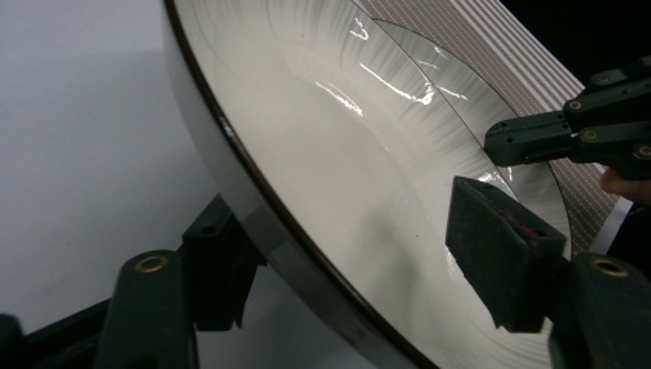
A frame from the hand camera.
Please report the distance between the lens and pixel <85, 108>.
14.4 centimeters
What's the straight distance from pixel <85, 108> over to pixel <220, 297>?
12.3 centimeters
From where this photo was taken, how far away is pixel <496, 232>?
7.5 centimeters
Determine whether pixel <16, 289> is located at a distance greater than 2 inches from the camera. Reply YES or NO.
YES
